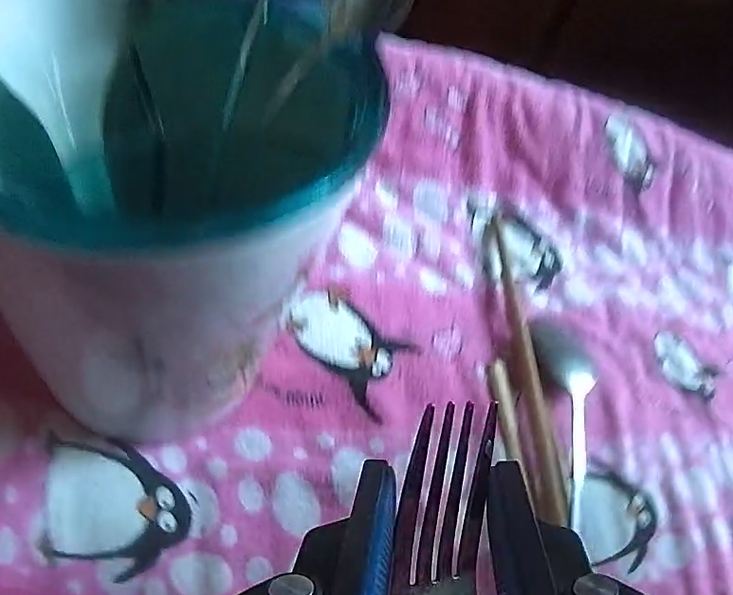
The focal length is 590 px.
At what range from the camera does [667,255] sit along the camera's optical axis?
33.3cm

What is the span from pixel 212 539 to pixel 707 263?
337mm

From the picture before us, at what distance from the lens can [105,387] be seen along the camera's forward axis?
15.1 cm

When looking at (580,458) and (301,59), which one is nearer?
(301,59)

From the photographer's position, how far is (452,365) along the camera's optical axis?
9.54 inches

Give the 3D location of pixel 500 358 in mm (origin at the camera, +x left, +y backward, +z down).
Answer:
(-59, -253, 27)

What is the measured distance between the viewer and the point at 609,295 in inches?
11.89

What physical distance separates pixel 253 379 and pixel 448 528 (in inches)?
4.14

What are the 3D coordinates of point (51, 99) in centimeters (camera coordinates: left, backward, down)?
(9.4, -14.8, -5.9)

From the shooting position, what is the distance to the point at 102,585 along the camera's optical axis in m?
0.151

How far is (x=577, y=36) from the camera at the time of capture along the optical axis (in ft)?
3.034

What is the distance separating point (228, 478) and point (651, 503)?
0.178 metres

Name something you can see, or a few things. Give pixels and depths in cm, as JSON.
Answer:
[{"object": "spoon", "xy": [565, 357], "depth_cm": 25.7}, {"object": "cloth", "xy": [684, 291], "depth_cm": 32.4}, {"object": "fork", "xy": [444, 539], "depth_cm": 11.3}]

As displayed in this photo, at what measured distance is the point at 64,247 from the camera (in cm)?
9.7

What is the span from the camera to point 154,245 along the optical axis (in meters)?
0.102

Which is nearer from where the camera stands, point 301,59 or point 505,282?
point 301,59

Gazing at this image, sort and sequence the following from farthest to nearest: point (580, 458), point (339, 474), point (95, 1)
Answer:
point (580, 458) → point (339, 474) → point (95, 1)

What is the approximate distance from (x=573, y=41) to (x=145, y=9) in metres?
0.960
